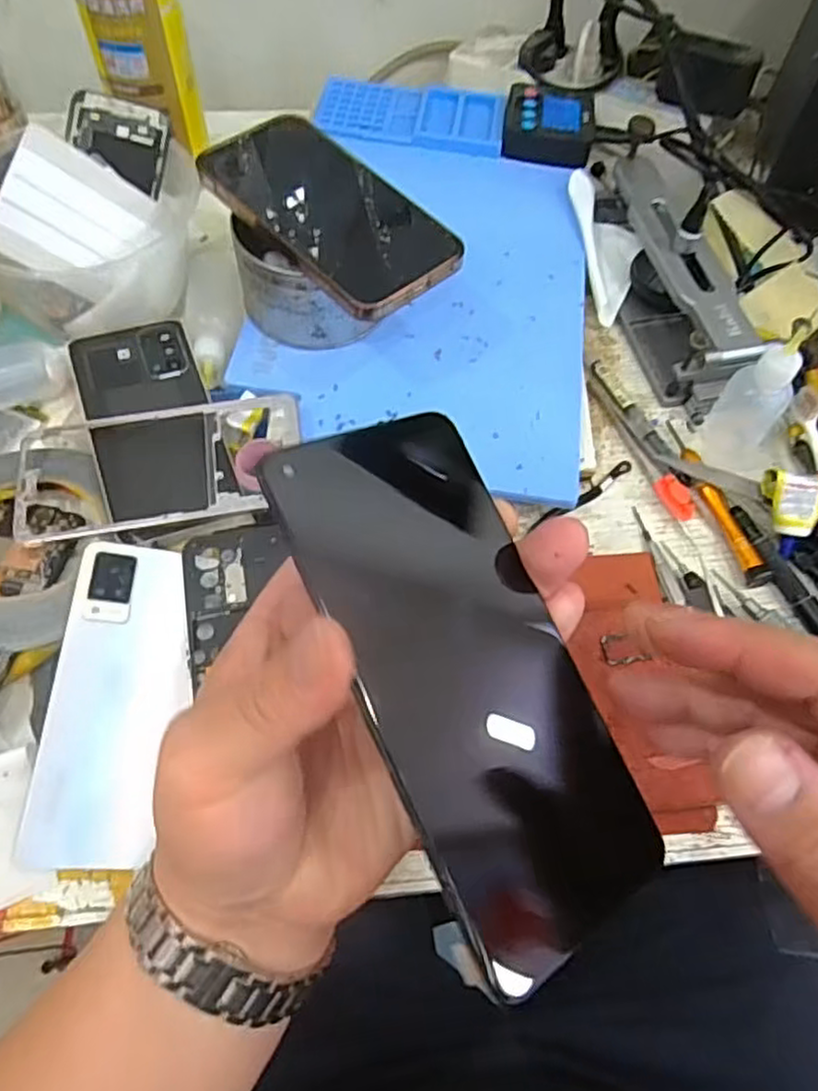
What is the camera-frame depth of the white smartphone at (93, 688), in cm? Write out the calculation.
Edges: (154, 547), (79, 870)
Actual size parallel to the image plane: about 16.5 cm
Size in the image = sqrt((154 - 79)^2 + (870 - 547)^2) = 332 px
Focal length: about 700 px
Distance = focal length * actual size / size in the image = 700 * 16.5 / 332 = 34.8 cm
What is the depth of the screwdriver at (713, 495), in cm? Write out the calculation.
Edges: (669, 422), (762, 585)
Actual size parallel to the image plane: about 11.3 cm
Size in the image = sqrt((762 - 669)^2 + (585 - 422)^2) = 188 px
Distance = focal length * actual size / size in the image = 700 * 11.3 / 188 = 42.1 cm
